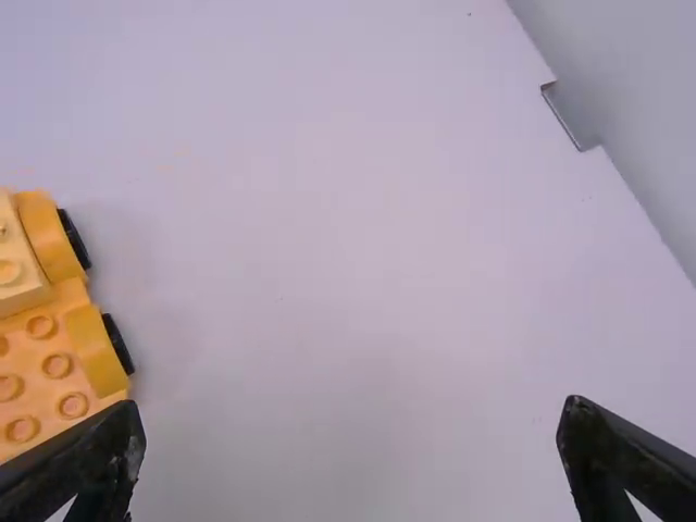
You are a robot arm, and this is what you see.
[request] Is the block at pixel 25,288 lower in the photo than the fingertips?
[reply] No.
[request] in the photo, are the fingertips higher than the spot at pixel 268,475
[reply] Yes.
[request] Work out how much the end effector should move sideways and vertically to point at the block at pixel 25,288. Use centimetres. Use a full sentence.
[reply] Getting the TCP in line with the block at pixel 25,288 takes 11.1cm to the left and 0.3cm up.
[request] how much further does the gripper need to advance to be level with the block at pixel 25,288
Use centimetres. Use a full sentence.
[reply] Projected onto the approach axis, the distance from the fingertips to the block at pixel 25,288 comes to 5.5cm.
